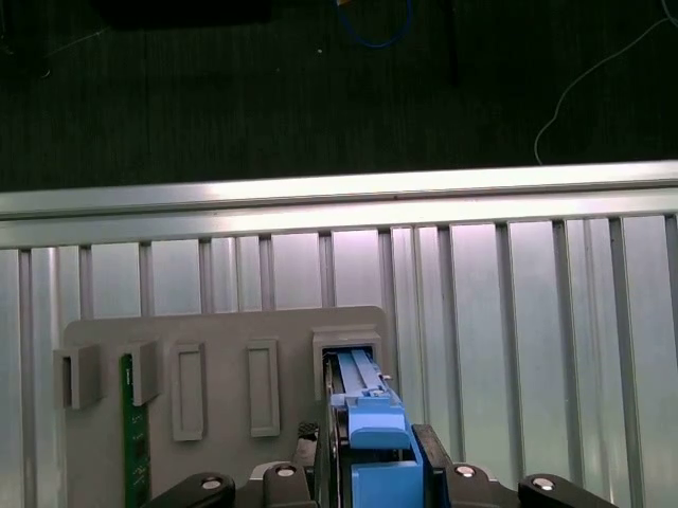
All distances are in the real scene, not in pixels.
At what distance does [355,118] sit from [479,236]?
2.822 ft

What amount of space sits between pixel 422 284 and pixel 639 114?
3.849ft

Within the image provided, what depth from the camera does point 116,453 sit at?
260mm

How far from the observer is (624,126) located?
3.587 feet

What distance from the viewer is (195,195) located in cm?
27.4

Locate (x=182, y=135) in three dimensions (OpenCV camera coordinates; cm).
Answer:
(-39.4, -31.0, 104.7)

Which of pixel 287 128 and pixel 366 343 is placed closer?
pixel 366 343

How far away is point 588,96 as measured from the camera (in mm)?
1096

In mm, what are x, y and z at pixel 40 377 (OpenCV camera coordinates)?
(-193, 77, 268)

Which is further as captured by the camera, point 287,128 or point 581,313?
point 287,128

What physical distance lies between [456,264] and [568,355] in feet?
0.323

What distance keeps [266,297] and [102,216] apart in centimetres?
12.1

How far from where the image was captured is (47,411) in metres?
0.267

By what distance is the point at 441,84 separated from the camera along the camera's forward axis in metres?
1.082

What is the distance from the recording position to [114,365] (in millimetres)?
260

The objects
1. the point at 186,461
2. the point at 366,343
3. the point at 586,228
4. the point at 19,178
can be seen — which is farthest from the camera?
the point at 19,178

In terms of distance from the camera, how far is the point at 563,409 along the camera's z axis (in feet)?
0.916

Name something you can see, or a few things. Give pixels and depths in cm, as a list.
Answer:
- disk (359, 375): 17.9 cm
- grey fixture (213, 329): 26.4 cm
- green memory stick (130, 434): 24.4 cm
